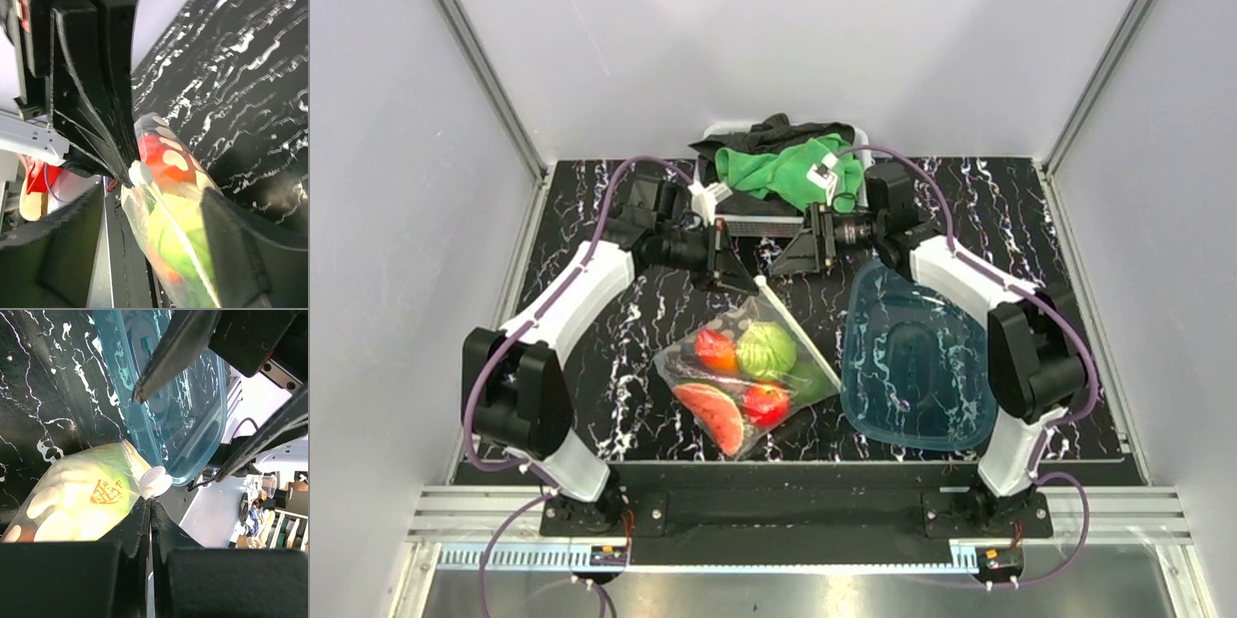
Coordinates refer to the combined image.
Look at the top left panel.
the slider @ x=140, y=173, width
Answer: 0.6 inches
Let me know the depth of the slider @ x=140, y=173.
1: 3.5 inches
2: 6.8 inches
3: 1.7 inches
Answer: 2
